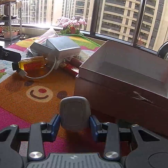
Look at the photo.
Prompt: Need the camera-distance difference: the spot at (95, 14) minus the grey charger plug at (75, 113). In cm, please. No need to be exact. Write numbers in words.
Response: one hundred sixty-five centimetres

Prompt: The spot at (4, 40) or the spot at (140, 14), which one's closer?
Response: the spot at (140, 14)

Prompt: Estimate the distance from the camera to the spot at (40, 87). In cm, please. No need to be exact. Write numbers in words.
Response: twenty-five centimetres

